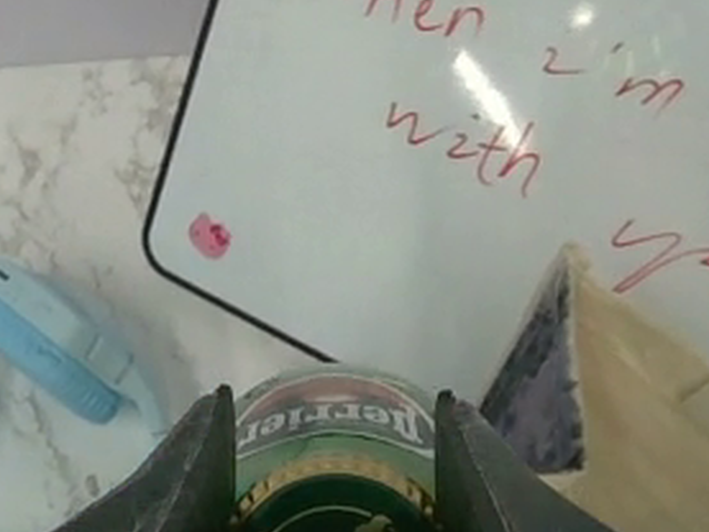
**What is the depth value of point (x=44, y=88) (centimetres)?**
It's about 73.3 cm away.

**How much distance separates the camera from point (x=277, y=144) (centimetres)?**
Close to 59.1 cm.

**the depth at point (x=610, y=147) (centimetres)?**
That's 52.6 cm.

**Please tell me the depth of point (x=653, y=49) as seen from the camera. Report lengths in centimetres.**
Approximately 50.3 cm.

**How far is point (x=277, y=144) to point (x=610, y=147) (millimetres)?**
Approximately 191 mm.

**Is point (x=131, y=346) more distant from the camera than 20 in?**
yes

